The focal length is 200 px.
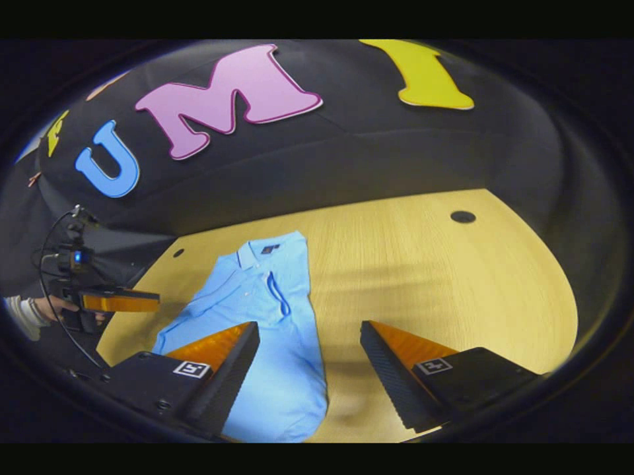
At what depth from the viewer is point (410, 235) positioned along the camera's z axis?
389 millimetres

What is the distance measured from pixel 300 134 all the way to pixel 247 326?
1.345ft

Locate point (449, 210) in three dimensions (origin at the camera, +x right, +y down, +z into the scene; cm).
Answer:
(34.0, -8.8, 41.8)

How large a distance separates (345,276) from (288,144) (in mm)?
337

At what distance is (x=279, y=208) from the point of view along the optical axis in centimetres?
58.4

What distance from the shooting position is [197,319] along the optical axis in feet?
1.062

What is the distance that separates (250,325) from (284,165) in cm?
41.9

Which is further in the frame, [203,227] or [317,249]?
[203,227]

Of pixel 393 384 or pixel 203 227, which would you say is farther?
pixel 203 227

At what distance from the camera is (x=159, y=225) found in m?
0.593

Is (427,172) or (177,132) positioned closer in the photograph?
(177,132)

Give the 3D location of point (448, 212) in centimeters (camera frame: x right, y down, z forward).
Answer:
(33.0, -8.1, 41.3)

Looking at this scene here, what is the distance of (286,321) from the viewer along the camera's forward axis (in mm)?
290

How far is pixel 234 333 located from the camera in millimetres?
115

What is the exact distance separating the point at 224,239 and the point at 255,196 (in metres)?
0.194

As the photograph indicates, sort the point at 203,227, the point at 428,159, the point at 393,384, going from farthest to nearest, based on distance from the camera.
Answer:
the point at 203,227, the point at 428,159, the point at 393,384

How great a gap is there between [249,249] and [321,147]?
1.104 ft

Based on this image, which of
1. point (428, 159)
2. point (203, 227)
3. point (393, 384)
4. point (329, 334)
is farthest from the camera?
point (203, 227)

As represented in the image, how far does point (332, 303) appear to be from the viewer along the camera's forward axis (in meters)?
0.308

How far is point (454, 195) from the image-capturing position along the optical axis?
467 millimetres

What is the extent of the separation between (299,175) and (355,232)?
210mm

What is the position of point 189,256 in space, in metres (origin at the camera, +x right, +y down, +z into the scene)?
(-0.425, 0.063, 0.568)

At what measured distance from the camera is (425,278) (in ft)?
0.950
